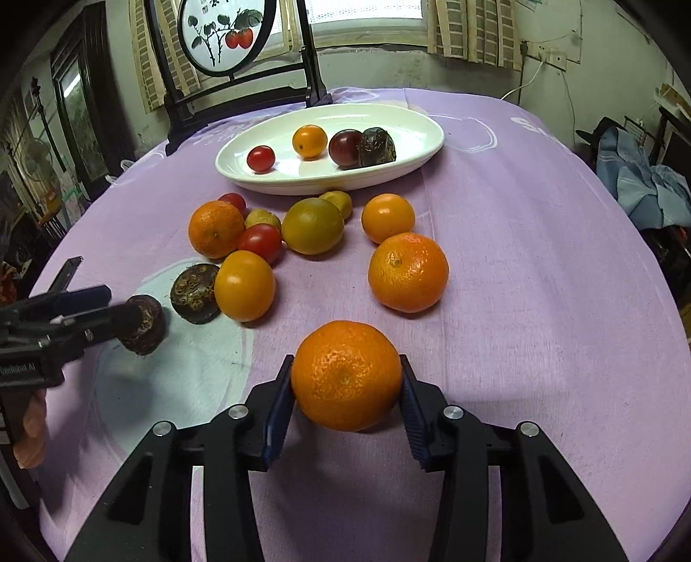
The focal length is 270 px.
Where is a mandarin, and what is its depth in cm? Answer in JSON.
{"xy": [345, 375], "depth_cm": 9.0}
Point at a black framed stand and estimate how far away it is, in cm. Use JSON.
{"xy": [242, 93], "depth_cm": 87.2}
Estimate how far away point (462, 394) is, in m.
0.113
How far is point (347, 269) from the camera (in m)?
0.171
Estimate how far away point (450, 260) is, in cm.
16.2
